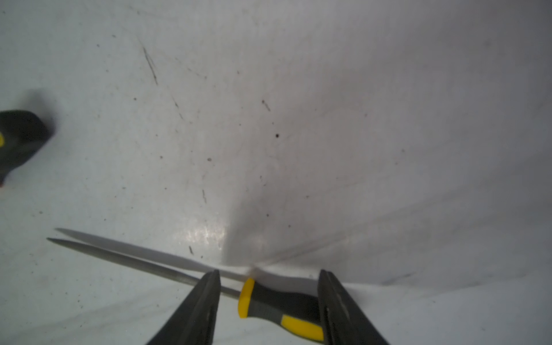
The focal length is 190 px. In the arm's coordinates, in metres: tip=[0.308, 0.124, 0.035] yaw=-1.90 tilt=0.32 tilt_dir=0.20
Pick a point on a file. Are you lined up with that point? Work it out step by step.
File: at (278, 301)
Where the gripper would land: (277, 255)
Gap right in the image ≈ 0.001 m
Gap up in the image ≈ -0.023 m
Image right, in the arm's axes = (cos(yaw), sin(yaw)) = (cos(-1.90), sin(-1.90)) = (-0.323, -0.946)
Image up, in the arm's axes = (-sin(yaw), cos(yaw)) = (0.946, -0.323)
Move = gap right × image right + gap up × image up = 0.001 × (-0.323, -0.946) + (-0.023) × (0.946, -0.323) = (-0.022, 0.006) m
New position = tip + move = (0.308, 0.124) + (-0.022, 0.006) = (0.286, 0.130) m
Distance to move = √((-0.022)² + 0.006²) = 0.023 m
Lined up (within 0.02 m)? 0.023 ≥ 0.02, so no
